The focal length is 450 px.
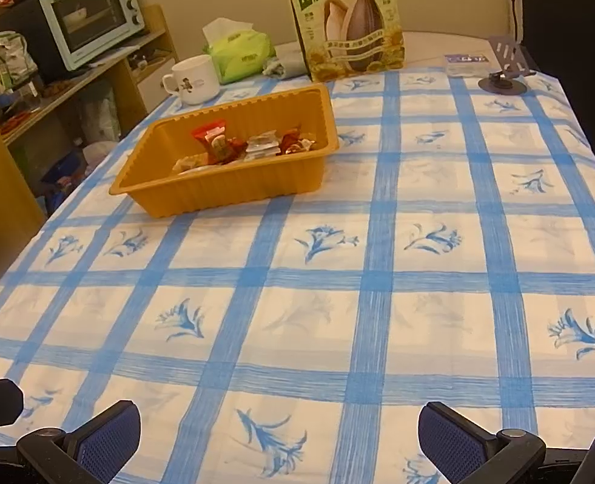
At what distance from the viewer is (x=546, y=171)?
0.500 metres

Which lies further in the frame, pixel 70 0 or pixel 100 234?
pixel 70 0

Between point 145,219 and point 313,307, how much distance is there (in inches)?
11.40

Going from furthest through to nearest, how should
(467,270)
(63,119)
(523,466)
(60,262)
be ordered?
(63,119) > (60,262) > (467,270) > (523,466)

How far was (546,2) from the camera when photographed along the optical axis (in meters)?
0.926

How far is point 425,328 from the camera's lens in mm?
359

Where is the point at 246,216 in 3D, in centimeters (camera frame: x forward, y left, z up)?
(52.8, 5.9, 3.0)

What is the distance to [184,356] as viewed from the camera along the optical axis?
38.3 cm

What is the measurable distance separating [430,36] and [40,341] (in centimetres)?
102.7

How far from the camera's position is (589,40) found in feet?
3.085

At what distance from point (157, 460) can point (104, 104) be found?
4.673 ft

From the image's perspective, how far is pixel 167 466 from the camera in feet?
0.984

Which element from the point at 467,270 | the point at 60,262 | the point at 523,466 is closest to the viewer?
the point at 523,466

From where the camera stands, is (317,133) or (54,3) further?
(54,3)

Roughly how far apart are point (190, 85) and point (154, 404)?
2.220ft

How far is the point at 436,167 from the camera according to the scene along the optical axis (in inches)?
21.28

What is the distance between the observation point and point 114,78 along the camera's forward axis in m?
1.407

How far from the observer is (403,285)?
40.0cm

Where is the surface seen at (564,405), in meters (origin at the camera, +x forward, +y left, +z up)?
(0.277, -0.200, -0.114)

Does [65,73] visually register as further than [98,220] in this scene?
Yes

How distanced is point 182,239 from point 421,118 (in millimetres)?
391

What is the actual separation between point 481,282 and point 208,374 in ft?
0.831

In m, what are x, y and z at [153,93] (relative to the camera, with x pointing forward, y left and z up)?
(1.532, 0.511, 0.550)
